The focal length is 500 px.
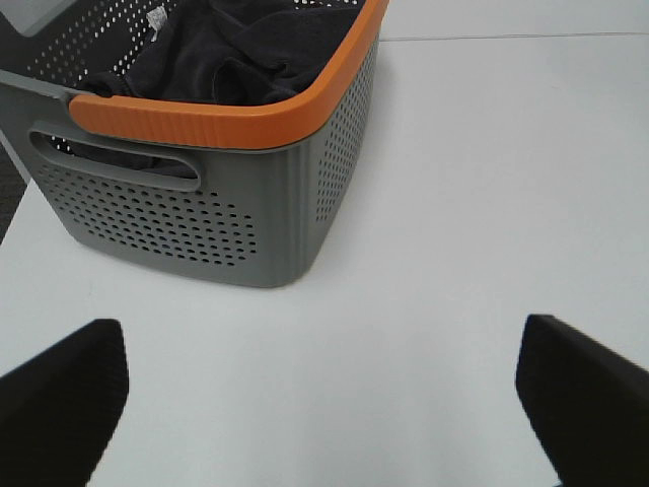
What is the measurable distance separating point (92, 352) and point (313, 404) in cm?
28.3

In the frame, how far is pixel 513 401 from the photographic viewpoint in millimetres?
365

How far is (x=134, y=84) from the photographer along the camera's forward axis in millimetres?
462

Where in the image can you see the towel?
(244, 56)

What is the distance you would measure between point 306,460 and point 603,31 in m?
0.713

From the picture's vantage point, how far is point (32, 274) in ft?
1.433

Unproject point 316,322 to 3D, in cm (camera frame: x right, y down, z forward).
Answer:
(-0.4, 8.2, 40.7)

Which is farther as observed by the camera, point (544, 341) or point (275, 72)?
point (275, 72)

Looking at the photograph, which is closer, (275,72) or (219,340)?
(219,340)

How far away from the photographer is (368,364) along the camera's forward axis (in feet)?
1.255

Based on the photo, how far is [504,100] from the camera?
2.006 ft

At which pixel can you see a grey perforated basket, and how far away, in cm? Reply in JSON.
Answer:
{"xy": [204, 228], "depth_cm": 36.5}

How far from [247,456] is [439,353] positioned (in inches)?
6.27

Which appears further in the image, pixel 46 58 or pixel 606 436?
pixel 46 58

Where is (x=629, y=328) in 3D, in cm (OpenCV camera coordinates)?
(24.6, 8.6, 40.6)

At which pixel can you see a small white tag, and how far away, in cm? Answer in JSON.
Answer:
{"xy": [157, 16], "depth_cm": 52.2}

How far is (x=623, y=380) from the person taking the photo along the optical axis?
3.43 inches

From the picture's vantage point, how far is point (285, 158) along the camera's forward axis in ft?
1.002

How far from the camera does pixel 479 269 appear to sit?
0.443 m

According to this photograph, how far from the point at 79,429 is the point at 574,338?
3.97 inches
